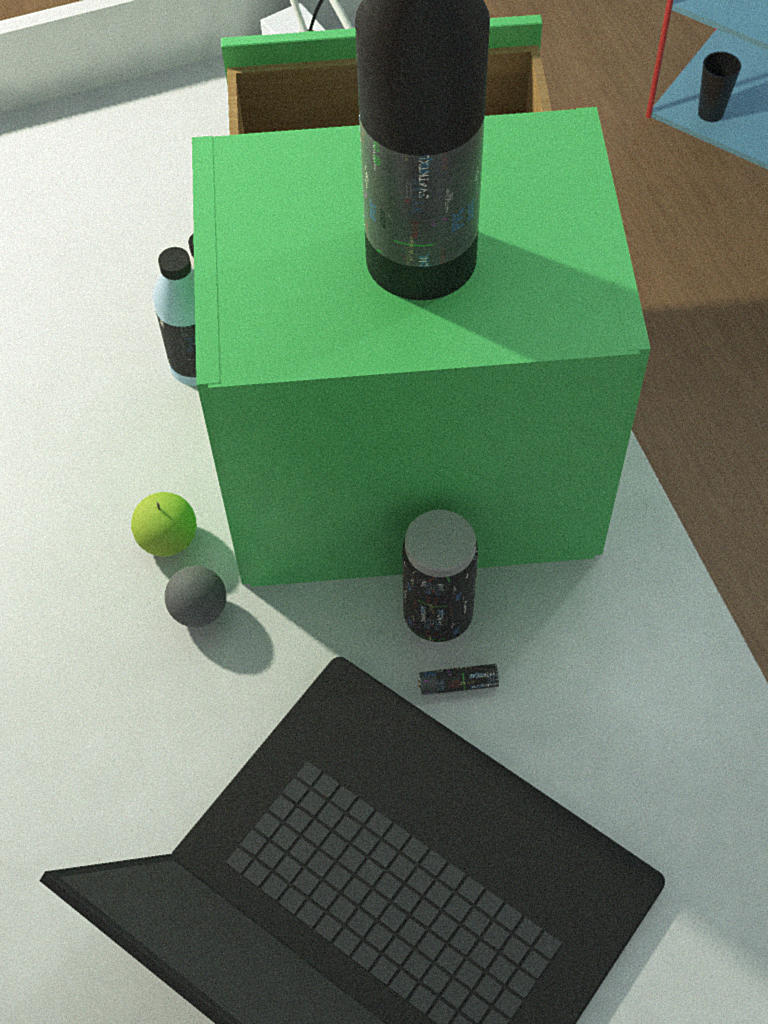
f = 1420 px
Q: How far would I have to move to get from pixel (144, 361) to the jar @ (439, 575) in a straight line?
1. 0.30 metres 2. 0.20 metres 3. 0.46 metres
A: 3
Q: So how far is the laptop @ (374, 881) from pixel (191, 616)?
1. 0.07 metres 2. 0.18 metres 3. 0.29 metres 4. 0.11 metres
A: 3
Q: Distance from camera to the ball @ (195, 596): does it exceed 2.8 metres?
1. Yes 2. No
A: 2
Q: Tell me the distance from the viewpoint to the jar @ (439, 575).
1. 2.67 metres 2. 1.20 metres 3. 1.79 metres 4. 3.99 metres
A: 2
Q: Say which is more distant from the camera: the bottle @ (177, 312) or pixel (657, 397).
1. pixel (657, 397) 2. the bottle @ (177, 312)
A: 1
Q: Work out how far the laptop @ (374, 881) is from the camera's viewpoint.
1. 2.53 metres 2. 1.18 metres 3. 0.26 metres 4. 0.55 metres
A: 2
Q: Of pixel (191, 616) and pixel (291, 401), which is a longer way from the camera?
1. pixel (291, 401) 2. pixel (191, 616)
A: 2
